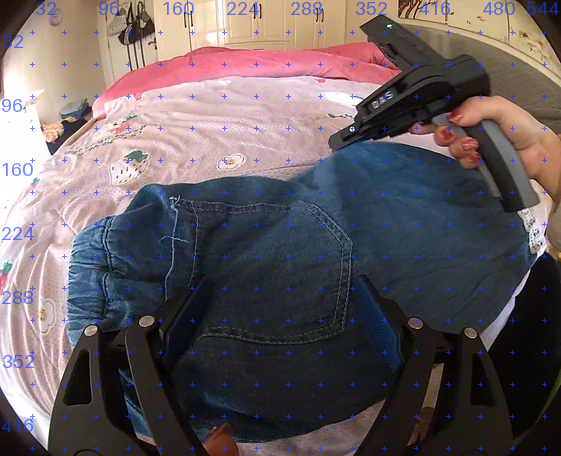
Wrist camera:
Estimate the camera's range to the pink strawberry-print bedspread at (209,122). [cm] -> From the lens, the pink strawberry-print bedspread at (209,122) is about 31.7 cm away.
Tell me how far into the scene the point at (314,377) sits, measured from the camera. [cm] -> Seen from the camera, the point at (314,377) lies at a depth of 8.3 cm.
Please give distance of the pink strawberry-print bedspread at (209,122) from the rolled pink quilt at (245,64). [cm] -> In the real scene, the pink strawberry-print bedspread at (209,122) and the rolled pink quilt at (245,64) are separated by 43.1 cm, point to point.
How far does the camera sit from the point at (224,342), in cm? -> The distance from the camera to the point at (224,342) is 9.1 cm.
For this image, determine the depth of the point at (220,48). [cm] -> Measured from the camera, the point at (220,48) is 110.1 cm away.
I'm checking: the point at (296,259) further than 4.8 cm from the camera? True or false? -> True.
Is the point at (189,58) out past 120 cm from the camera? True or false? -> False.
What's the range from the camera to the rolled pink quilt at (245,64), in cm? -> The estimated depth of the rolled pink quilt at (245,64) from the camera is 56.2 cm.
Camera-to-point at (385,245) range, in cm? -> The distance between the camera and the point at (385,245) comes out to 13.2 cm.
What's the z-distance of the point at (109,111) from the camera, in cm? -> The point at (109,111) lies at roughly 51.0 cm from the camera.
